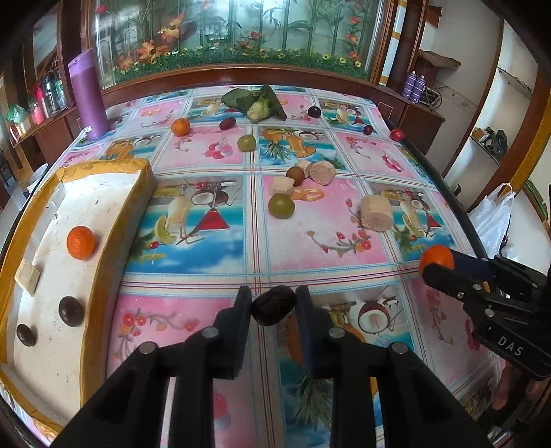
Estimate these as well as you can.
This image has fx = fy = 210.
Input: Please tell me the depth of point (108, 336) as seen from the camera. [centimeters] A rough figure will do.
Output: That's 12 cm.
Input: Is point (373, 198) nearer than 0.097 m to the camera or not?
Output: No.
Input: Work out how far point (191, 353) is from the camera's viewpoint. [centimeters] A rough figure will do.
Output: Around 6 cm.
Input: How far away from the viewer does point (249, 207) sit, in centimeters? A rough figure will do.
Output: I'd say 22 cm.
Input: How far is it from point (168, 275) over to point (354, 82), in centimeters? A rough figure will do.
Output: 137 cm
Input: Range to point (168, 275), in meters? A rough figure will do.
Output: Close to 0.16 m.
